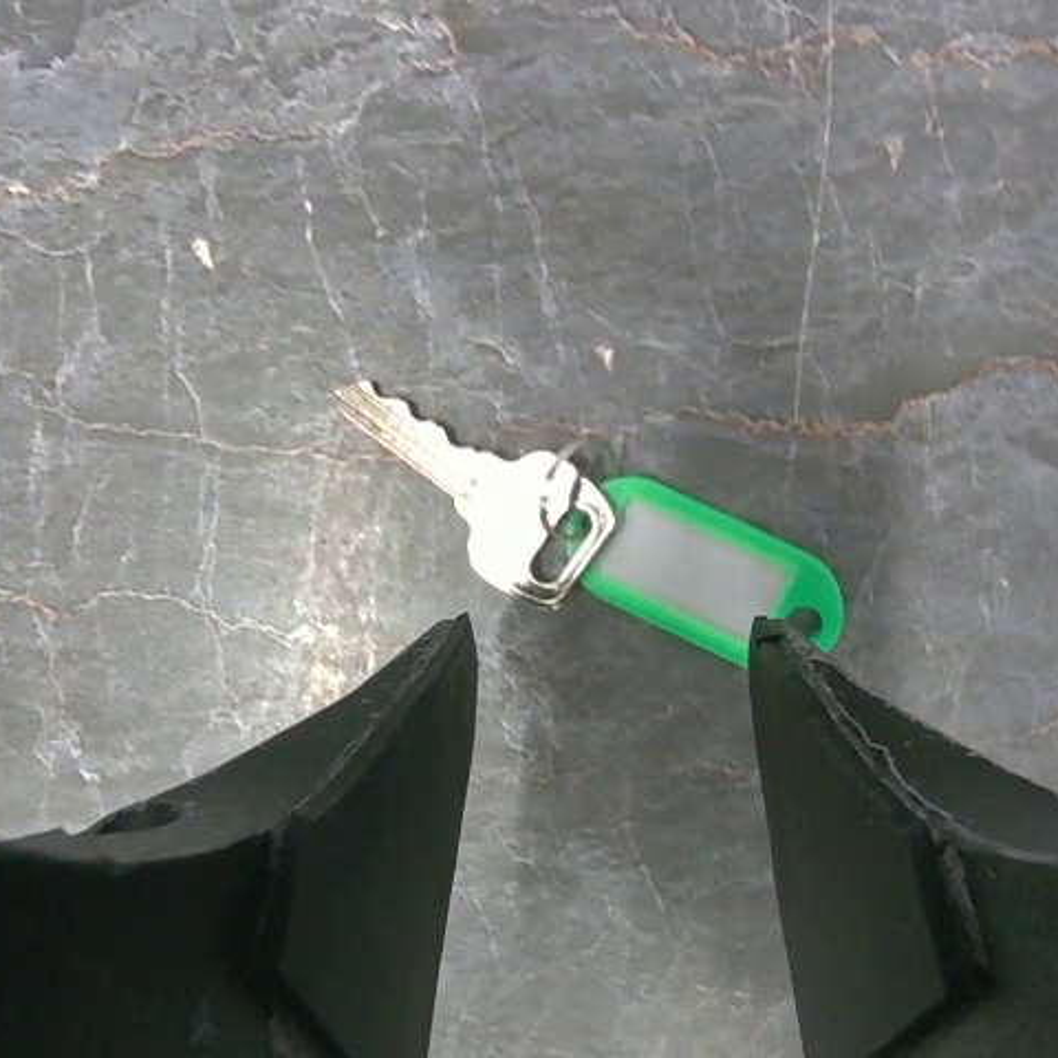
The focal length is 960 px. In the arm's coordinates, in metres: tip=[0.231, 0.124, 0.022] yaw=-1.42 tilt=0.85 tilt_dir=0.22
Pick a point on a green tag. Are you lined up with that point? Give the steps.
Green tag: at (693, 571)
Going straight down, the gripper lands at: (618, 625)
Offset right in the image ≈ 0.013 m
Offset up in the image ≈ 0.009 m
Image right, in the arm's axes = (cos(yaw), sin(yaw)) = (cos(-1.42), sin(-1.42)) = (0.150, -0.989)
Image up, in the arm's axes = (-sin(yaw), cos(yaw)) = (0.989, 0.150)
Move = offset right × image right + offset up × image up = 0.013 × (0.150, -0.989) + 0.009 × (0.989, 0.150) = (0.011, -0.012) m
Target = tip + move = (0.231, 0.124) + (0.011, -0.012) = (0.242, 0.112) m
Length of the move = √(0.011² + (-0.012)²) = 0.016 m
Lined up (within 0.02 m)? 0.016 < 0.02, so yes
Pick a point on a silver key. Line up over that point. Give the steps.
Silver key: at (512, 494)
Going straight down, the gripper lands at: (618, 625)
Offset right in the image ≈ -0.018 m
Offset up in the image ≈ 0.022 m
Image right, in the arm's axes = (cos(yaw), sin(yaw)) = (cos(-1.42), sin(-1.42)) = (0.150, -0.989)
Image up, in the arm's axes = (-sin(yaw), cos(yaw)) = (0.989, 0.150)
Move = offset right × image right + offset up × image up = -0.018 × (0.150, -0.989) + 0.022 × (0.989, 0.150) = (0.019, 0.021) m
Target = tip + move = (0.231, 0.124) + (0.019, 0.021) = (0.250, 0.145) m
Length of the move = √(0.019² + 0.021²) = 0.028 m
Lined up before moving (within 0.02 m)? 0.028 ≥ 0.02, so no
